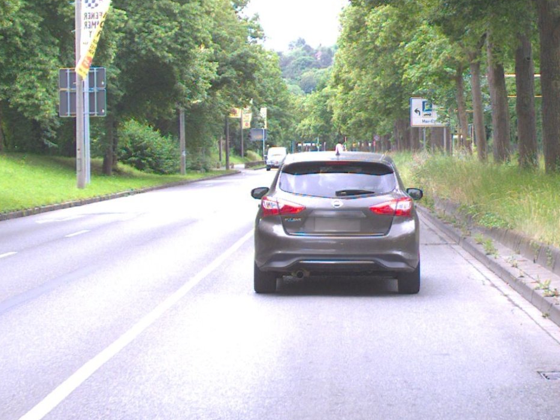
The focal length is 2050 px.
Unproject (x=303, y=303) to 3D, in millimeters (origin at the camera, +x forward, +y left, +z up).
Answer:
(20266, -235, -913)

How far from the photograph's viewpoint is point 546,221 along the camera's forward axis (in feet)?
91.8

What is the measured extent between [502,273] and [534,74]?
26.3m

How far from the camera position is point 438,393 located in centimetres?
1275

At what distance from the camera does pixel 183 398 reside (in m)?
12.6

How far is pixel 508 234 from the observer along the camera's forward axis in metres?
32.1

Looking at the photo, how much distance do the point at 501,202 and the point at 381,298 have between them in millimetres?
15827

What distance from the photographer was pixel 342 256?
2058 centimetres

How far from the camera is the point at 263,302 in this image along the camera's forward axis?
67.3 ft

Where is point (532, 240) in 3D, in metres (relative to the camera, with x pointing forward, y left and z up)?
(27.73, -3.42, -0.41)

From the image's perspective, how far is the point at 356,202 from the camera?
68.0 feet

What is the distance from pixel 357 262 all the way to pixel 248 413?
887 centimetres

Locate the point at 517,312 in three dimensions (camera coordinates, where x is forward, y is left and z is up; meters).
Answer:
(19.28, -2.24, -0.96)

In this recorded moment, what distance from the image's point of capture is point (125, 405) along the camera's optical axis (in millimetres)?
12224

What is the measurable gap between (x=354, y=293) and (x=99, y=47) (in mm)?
50882

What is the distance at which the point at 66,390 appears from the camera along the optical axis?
1286 cm
